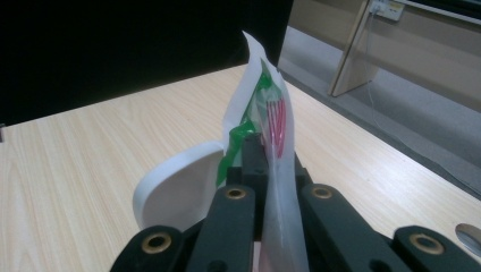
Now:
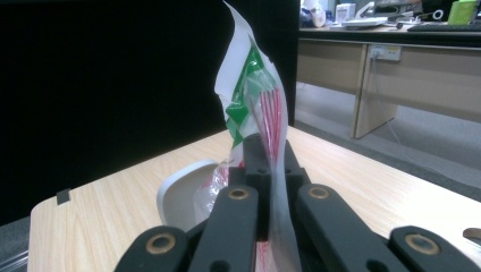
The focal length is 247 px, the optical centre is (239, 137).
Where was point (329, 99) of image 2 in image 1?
[313, 50]
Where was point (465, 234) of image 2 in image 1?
[457, 228]
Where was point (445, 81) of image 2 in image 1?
[435, 51]
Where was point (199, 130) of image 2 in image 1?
[174, 66]
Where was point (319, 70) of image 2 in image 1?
[312, 16]
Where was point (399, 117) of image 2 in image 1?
[376, 80]
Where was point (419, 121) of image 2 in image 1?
[393, 88]
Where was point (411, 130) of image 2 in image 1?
[384, 96]
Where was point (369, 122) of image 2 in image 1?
[348, 82]
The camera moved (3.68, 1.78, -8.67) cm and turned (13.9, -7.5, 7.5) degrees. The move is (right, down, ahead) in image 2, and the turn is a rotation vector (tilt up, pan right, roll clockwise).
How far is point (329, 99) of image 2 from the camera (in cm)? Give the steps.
Match in image 1: (313, 50)
Lens distortion: small
Corrected for the turn = (313, 50) rotated by (-13.9, 7.5, -7.5) degrees = (336, 100)
Parallax in x = 336 − 329 = 7 px, too small to triangulate
Estimated depth ≈ 257.0 cm
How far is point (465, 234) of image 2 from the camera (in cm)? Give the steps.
Match in image 1: (457, 228)
Lens distortion: small
Corrected for the turn = (457, 228) rotated by (-13.9, 7.5, -7.5) degrees = (576, 283)
Parallax in x = 576 − 465 = 111 px
Pixels from centre = 576 − 239 = 337 px
Depth = (focal length × move right − pixels from centre × move ahead) / parallax = (247 × 3.68 − 337 × (-8.67)) / 111 = (908.96 − (-2921.79)) / 111 = 3830.75 / 111 = 34.5 cm
